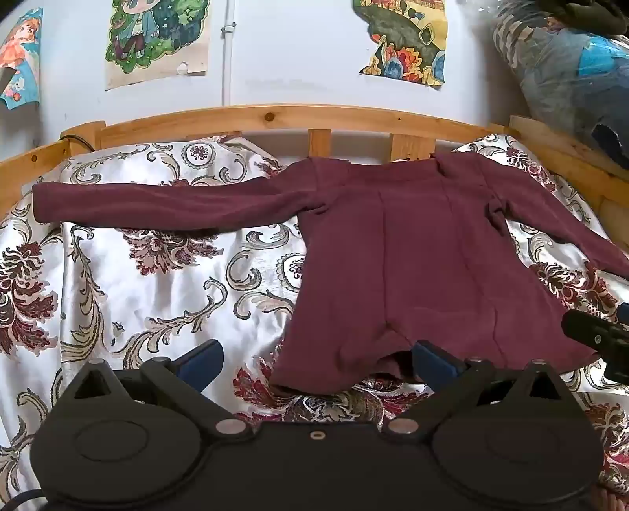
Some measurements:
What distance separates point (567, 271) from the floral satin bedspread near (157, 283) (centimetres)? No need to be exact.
Just about 55 centimeters.
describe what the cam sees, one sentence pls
A black gripper is in front of a long-sleeved maroon top laid out on a shiny patterned bed cover, with a wooden rail, a pale wall with colorful pictures, and a stuffed plastic bag behind it.
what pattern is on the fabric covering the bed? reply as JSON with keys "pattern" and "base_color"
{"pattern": "floral with scrolls", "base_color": "white"}
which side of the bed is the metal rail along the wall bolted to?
The rail along the wall is wooden, not metal.
